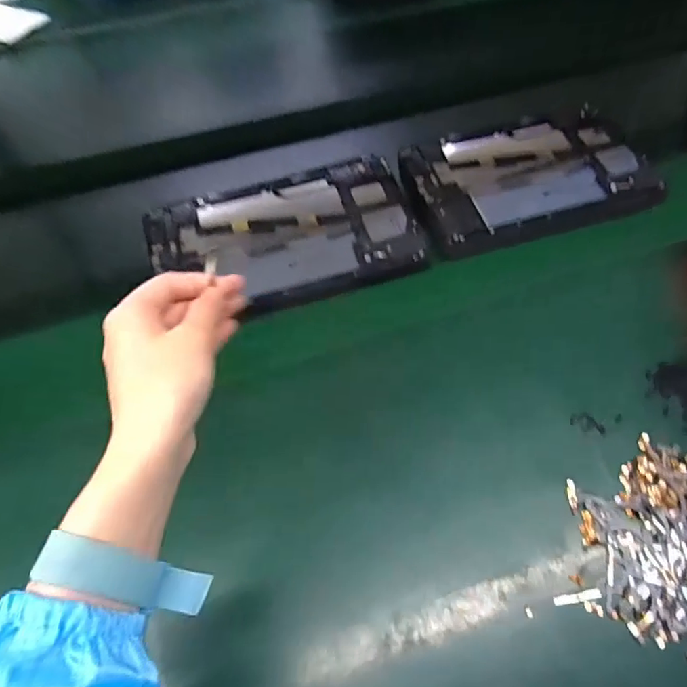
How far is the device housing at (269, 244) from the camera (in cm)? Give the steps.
Endpoints: (154, 271), (410, 207)
Actual span: about 24.9 cm
Span in the image = sqrt((410 - 154)^2 + (271 - 207)^2) = 264 px
Focal length: about 510 px
Depth = focal length * actual span / span in the image = 510 * 24.9 / 264 = 48.1 cm
